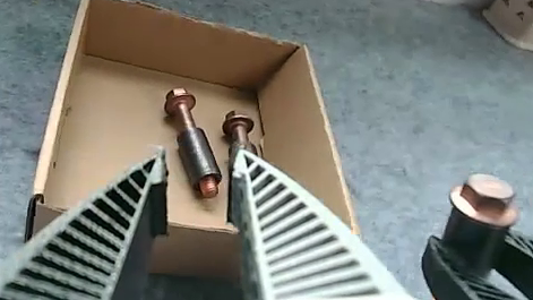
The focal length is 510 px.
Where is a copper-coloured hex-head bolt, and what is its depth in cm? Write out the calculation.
Location: (180, 101)
Edges: (179, 88), (179, 121)
Span in the image = 121 - 88 = 33 px
Real span ~ 2.1 cm
Depth = focal length * real span / span in the image = 510 * 2.1 / 33 = 32.5 cm
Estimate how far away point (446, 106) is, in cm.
44.8
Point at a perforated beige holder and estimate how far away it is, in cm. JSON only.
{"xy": [525, 10], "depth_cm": 57.2}
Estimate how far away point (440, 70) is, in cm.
49.1
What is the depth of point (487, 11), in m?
0.62
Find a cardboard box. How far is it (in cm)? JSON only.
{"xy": [132, 50], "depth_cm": 35.1}
